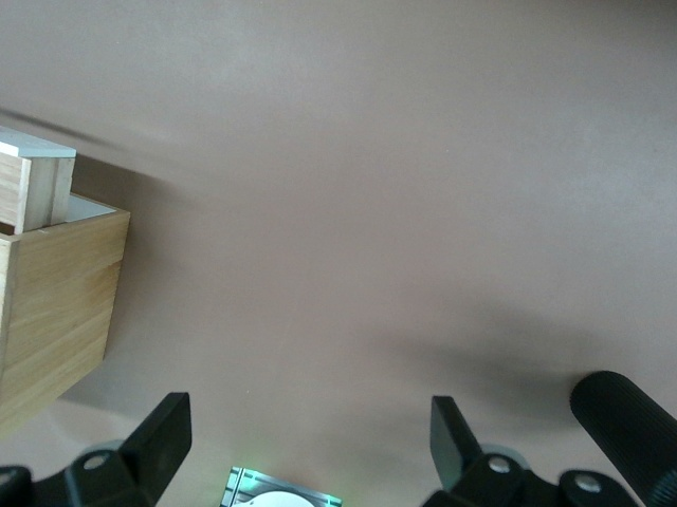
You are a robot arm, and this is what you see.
Given 0.4 m, is the point at (167, 45) nearer the camera than that? Return JSON. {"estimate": false}
Where along the depth axis is the point at (493, 101), counting from the camera, in meters? Return JSON. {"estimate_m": 0.514}
Next, the distance between the point at (620, 86) and the point at (493, 101). (in meters) Return JSON. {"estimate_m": 0.154}
Can you see whether the point at (159, 228) or the point at (512, 39) is farther from the camera? Return JSON. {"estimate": "point at (159, 228)"}
Compute the depth of the point at (469, 457) in camera coordinates. (in meters) Return JSON. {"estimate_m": 0.113}
